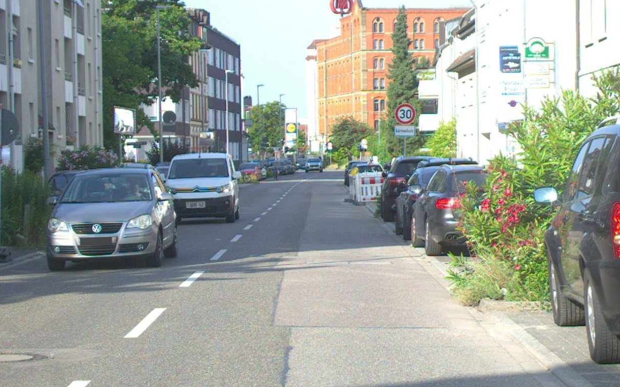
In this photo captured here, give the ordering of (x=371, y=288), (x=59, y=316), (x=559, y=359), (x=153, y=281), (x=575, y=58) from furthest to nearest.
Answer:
(x=575, y=58) > (x=153, y=281) > (x=371, y=288) > (x=59, y=316) > (x=559, y=359)

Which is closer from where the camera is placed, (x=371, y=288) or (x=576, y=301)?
(x=576, y=301)

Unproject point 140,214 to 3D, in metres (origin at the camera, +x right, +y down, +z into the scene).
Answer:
(-2.46, 0.31, 25.24)

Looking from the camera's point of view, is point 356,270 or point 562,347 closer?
point 562,347

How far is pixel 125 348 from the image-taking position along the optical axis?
546 inches

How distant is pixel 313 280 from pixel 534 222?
164 inches

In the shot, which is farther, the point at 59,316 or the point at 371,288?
the point at 371,288

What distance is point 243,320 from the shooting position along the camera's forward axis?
16.4 m

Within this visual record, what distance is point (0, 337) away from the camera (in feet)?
49.3

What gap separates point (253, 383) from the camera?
11.8m

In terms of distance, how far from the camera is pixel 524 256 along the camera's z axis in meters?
17.7

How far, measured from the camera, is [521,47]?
61090 mm

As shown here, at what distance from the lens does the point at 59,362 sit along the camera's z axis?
13020mm

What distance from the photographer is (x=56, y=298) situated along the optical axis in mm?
19453

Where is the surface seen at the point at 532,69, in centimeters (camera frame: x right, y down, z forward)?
(788, -436, 6122)

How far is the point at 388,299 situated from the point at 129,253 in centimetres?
755

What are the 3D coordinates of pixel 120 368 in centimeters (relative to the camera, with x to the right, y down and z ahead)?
(-137, 126, 1259)

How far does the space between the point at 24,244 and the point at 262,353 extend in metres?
15.1

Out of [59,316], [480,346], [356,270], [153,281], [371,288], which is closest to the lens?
[480,346]

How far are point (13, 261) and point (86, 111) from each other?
49.3 meters

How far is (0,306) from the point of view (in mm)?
18659

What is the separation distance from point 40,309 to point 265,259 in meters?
8.55

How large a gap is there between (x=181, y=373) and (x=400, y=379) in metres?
1.59
